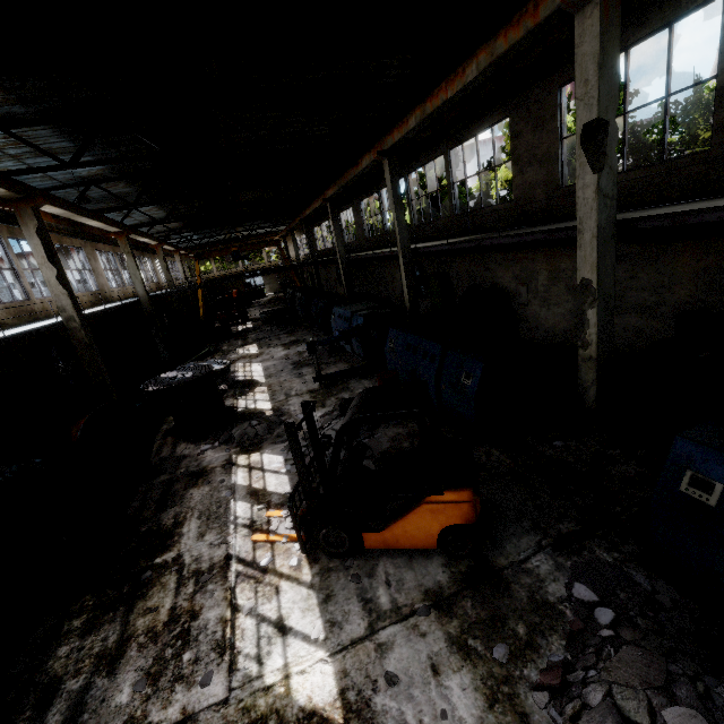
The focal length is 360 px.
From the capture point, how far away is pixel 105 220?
17734 millimetres

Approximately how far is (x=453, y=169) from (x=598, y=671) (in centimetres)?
1647

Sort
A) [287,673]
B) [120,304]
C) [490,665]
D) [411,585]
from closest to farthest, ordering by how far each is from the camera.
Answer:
[490,665] < [287,673] < [411,585] < [120,304]

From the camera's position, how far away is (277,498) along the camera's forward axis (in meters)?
7.39

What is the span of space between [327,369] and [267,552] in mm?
9381

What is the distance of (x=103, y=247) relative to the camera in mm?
25609

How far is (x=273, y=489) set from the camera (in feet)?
25.3

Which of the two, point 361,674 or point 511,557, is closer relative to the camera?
point 361,674

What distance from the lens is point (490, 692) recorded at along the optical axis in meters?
3.68

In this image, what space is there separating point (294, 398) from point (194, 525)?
19.2ft

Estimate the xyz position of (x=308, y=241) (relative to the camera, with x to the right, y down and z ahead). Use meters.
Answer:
(-4.90, -10.98, 33.00)

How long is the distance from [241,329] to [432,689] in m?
26.4

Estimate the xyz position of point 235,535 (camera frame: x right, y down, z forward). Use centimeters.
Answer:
(-229, 316, 658)

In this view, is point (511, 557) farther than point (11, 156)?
No

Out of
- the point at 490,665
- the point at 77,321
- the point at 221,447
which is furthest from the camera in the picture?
the point at 77,321

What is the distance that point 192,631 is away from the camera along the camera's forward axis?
4.95 m

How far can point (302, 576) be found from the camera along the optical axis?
17.9 feet

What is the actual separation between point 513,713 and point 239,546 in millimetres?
4559

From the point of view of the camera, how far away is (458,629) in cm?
432

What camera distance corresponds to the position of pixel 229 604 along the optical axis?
17.2 feet

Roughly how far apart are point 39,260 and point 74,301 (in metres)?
1.47

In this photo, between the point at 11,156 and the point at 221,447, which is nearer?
the point at 221,447

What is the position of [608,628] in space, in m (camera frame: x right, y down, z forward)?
(2.65, 2.87, 3.90)
